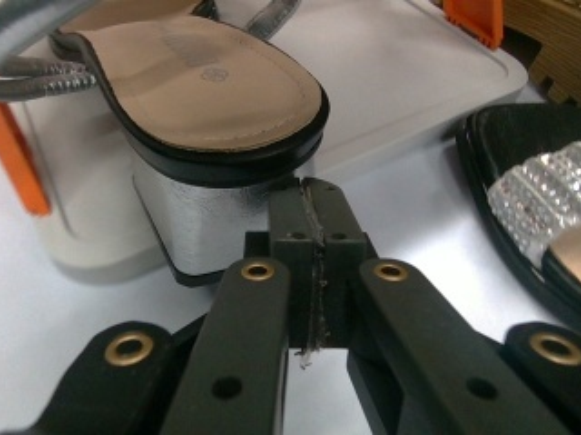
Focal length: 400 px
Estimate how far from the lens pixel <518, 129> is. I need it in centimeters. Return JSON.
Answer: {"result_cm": 16.8}
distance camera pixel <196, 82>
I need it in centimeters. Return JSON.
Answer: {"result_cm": 10.3}
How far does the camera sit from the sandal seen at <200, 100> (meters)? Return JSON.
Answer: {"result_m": 0.098}
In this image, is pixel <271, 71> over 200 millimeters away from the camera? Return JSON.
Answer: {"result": false}
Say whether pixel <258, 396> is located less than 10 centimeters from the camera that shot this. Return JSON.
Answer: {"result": true}
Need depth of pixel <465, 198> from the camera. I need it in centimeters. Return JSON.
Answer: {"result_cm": 16.9}
